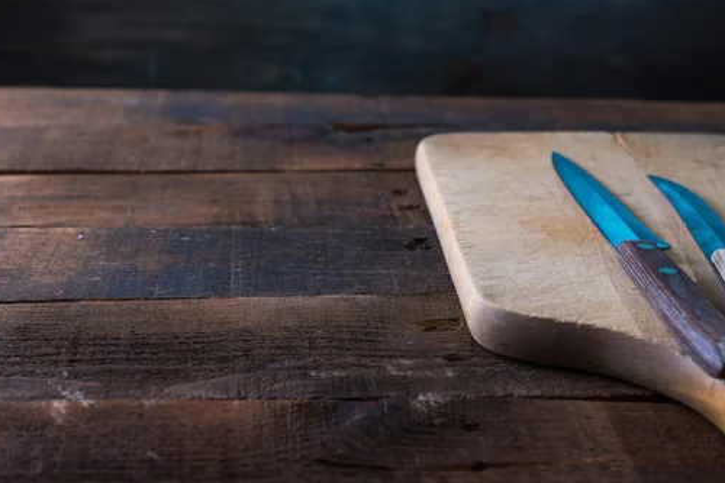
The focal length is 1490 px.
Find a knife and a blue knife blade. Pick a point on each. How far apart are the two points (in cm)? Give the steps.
Knife: pixel (666, 283), depth ≈ 79.0 cm
Blue knife blade: pixel (603, 205), depth ≈ 91.5 cm
Difference across the image ≈ 4.4 cm
Depth difference = 91.5 − 79.0 = 12.5 cm
Straight-line distance = √(difference across the image² + depth difference²) = √(4.4² + 12.5²) = 13.3 cm
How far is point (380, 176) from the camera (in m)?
1.038
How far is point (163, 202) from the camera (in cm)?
97.3
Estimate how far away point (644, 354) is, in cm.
76.8
